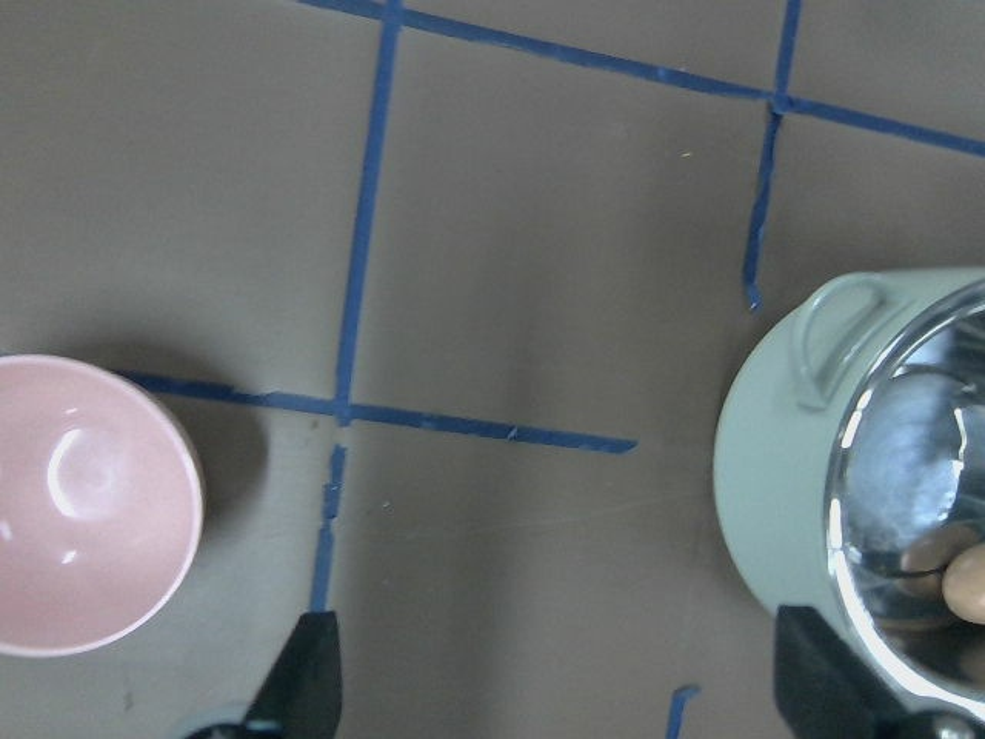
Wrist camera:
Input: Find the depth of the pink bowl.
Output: Approx. 42.6 centimetres.
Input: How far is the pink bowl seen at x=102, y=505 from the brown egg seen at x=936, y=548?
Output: Approx. 53.8 centimetres.
